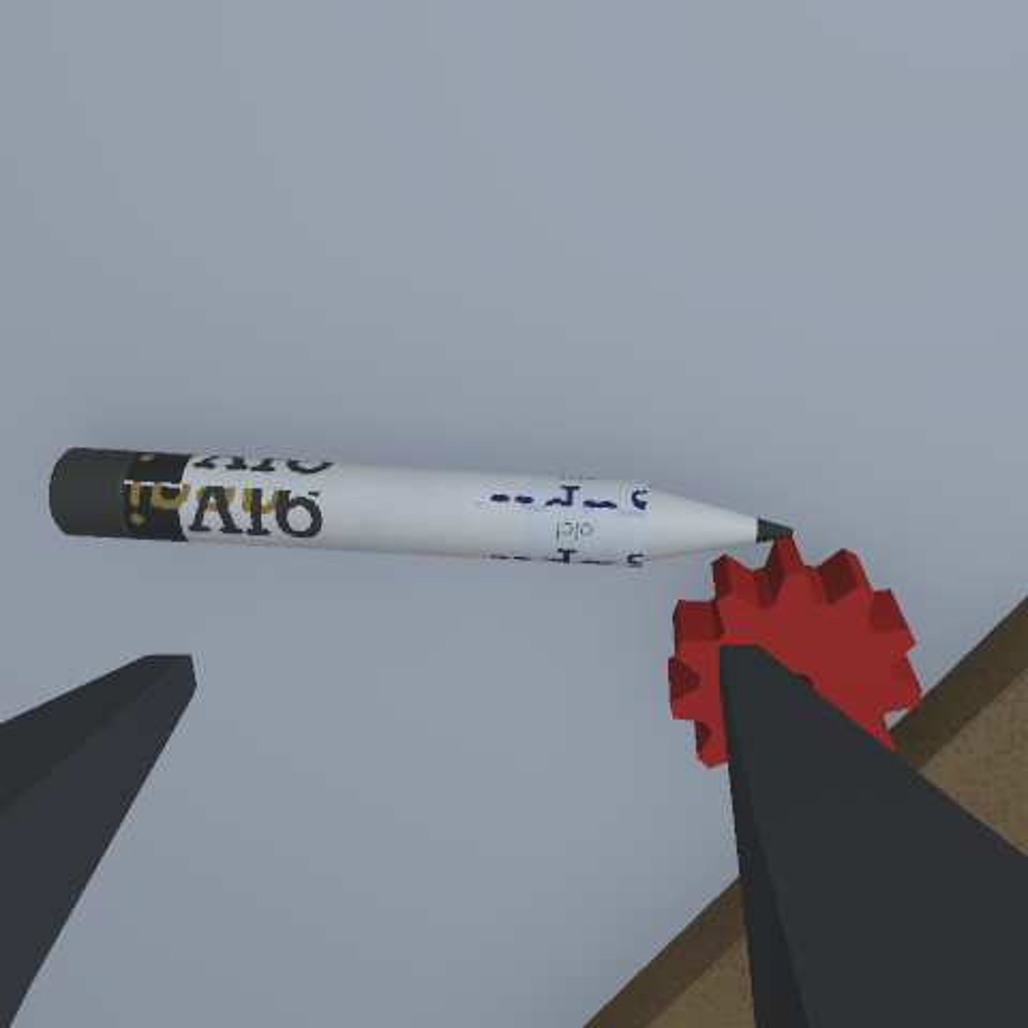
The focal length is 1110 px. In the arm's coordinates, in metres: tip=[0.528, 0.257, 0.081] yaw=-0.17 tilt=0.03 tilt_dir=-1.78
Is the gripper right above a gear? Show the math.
Gear: pixel (799, 635)
Spot straight below the gripper: (535, 407)
Offset right in the image ~ 0.052 m
Offset up in the image ~ -0.042 m
Image right, in the arm's axes = (cos(yaw), sin(yaw)) = (cos(-0.17), sin(-0.17)) = (0.986, -0.169)
Image up, in the arm's axes = (-sin(yaw), cos(yaw)) = (0.169, 0.986)
Move = offset right * image right + offset up * image up = 0.052 * (0.986, -0.169) + (-0.042) * (0.169, 0.986) = (0.044, -0.050) m
New position = tip + move = (0.528, 0.257) + (0.044, -0.050) = (0.572, 0.207) m
Length of the move = sqrt(0.044**2 + (-0.050)**2) = 0.067 m
Lined up (within 0.02 m)? 0.067 >= 0.02, so no
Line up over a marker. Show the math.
Marker: pixel (386, 508)
Spot straight below the gripper: (535, 407)
Offset right in the image ~ -0.026 m
Offset up in the image ~ -0.015 m
Image right, in the arm's axes = (cos(yaw), sin(yaw)) = (cos(-0.17), sin(-0.17)) = (0.986, -0.169)
Image up, in the arm's axes = (-sin(yaw), cos(yaw)) = (0.169, 0.986)
Move = offset right * image right + offset up * image up = -0.026 * (0.986, -0.169) + (-0.015) * (0.169, 0.986) = (-0.028, -0.010) m
New position = tip + move = (0.528, 0.257) + (-0.028, -0.010) = (0.500, 0.247) m
Length of the move = sqrt((-0.028)**2 + (-0.010)**2) = 0.030 m
Lined up already (within 0.02 m)? 0.030 >= 0.02, so no
